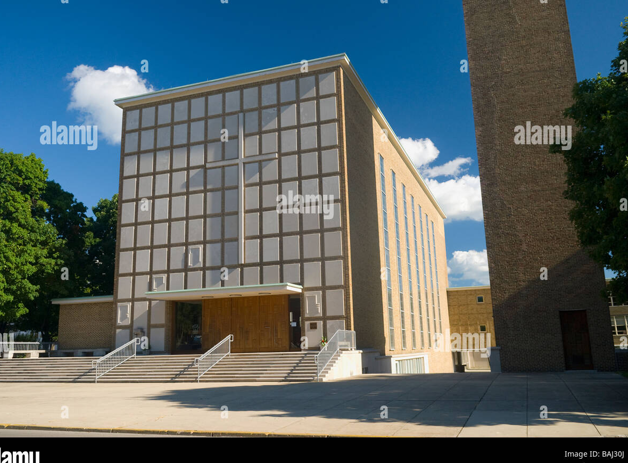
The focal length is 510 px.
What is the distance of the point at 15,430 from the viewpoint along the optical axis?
34.8 ft

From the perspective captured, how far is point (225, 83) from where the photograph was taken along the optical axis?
3123 cm

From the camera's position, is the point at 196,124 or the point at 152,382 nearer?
the point at 152,382

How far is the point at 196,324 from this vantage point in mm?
30026

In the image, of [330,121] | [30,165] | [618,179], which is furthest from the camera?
[30,165]

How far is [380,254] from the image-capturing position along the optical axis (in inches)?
1369

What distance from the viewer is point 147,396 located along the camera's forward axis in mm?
16815

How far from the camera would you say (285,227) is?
2860 cm

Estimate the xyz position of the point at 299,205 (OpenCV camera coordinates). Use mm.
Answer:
(-798, -1480, 28719)

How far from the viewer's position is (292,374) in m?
22.0

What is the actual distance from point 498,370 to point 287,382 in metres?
10.3

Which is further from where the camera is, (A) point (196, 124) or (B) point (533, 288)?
(A) point (196, 124)

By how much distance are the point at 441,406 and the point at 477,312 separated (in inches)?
1942

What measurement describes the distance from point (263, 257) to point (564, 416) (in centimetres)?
2001

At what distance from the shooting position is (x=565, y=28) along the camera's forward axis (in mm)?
25109

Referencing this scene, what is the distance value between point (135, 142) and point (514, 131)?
22810mm

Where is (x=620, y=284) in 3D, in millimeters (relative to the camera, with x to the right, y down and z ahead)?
(8554, 1479, 14458)

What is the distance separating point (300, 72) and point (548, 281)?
1769 cm

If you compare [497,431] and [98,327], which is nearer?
[497,431]

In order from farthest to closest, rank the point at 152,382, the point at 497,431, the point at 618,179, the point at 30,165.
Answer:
the point at 30,165 → the point at 152,382 → the point at 618,179 → the point at 497,431

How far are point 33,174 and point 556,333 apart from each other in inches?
1329

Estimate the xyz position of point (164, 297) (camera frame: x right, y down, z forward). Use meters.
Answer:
(-8.37, 3.69, 28.56)

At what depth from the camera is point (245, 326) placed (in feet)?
93.4
